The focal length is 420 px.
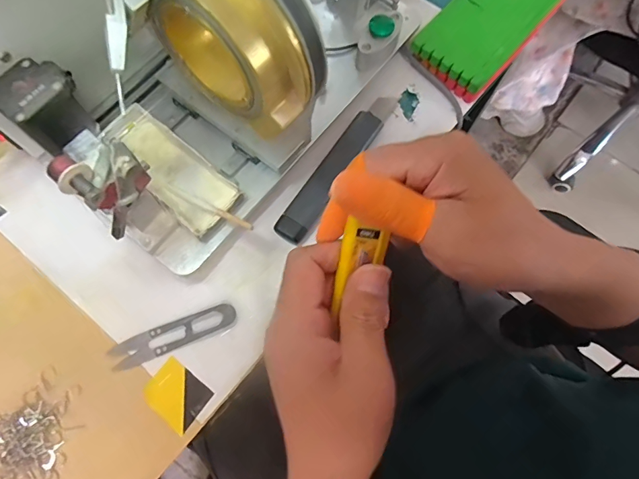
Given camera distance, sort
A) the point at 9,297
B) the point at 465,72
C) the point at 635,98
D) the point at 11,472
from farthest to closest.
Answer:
the point at 635,98 > the point at 465,72 > the point at 9,297 > the point at 11,472

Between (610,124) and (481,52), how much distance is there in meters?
0.984

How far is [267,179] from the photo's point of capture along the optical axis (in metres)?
0.367

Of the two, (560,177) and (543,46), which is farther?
(560,177)

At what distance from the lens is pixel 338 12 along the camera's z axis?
42.6 centimetres

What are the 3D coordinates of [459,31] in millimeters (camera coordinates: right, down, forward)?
(135, -201, 410)

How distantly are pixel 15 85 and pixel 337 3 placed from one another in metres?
0.293

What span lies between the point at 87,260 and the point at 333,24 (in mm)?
320

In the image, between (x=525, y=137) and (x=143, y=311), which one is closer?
(x=143, y=311)

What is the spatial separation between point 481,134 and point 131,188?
3.748 ft

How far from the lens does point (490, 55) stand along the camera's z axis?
0.403m

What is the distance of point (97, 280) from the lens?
35.3 centimetres

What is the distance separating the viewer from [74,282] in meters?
0.351

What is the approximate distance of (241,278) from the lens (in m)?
0.359

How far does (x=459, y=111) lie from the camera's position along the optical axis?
417mm

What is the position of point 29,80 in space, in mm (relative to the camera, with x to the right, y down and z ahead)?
(-197, -108, 288)

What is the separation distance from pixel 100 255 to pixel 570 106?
1.266 metres

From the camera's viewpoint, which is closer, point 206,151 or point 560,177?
point 206,151

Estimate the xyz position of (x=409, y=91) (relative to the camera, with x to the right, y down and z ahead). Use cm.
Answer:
(9.0, -14.8, 42.3)

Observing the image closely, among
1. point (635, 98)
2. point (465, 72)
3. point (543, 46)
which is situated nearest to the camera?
point (465, 72)

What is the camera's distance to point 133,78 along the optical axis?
355mm

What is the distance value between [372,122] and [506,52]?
0.147 metres

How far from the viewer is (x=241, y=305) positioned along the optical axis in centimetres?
35.1
